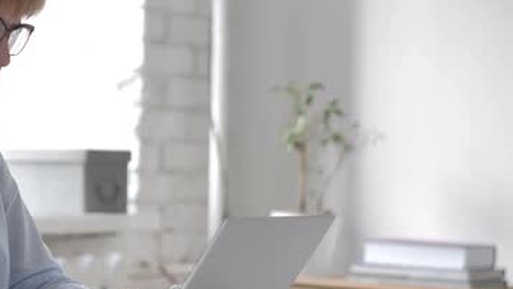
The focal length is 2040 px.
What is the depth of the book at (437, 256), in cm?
505.1
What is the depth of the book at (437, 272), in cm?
504.4
